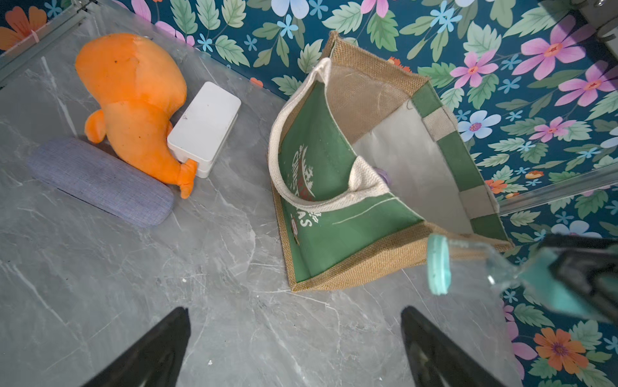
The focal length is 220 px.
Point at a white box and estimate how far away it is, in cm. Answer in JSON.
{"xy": [196, 139], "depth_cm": 32.6}
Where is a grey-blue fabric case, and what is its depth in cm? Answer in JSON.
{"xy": [67, 163], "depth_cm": 25.8}
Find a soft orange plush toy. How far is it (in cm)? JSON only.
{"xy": [129, 73], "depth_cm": 28.0}
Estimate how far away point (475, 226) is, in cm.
27.7
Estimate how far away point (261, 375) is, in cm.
29.7
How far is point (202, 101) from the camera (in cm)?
35.3
